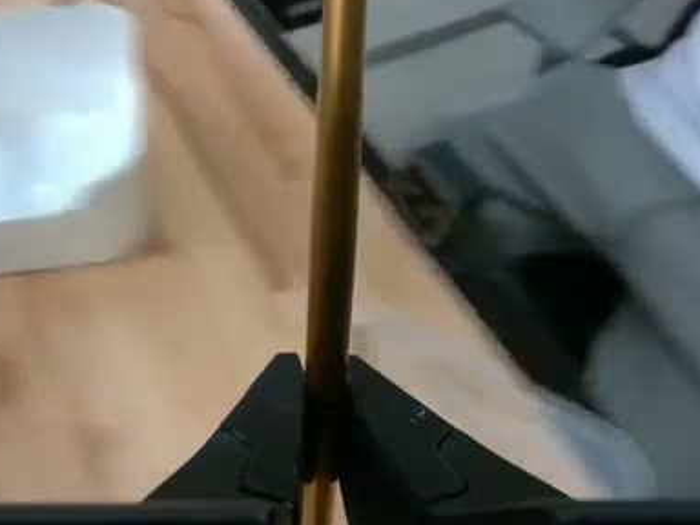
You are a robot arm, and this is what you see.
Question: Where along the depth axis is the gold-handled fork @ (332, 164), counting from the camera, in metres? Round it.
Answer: approx. 0.09 m

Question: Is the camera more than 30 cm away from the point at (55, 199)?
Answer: yep

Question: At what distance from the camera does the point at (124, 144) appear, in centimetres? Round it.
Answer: approx. 39 cm

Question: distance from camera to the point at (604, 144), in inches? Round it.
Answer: approx. 25 in

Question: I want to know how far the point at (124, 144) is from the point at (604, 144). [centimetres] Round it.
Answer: approx. 47 cm

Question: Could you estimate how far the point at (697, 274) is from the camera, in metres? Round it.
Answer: approx. 0.55 m

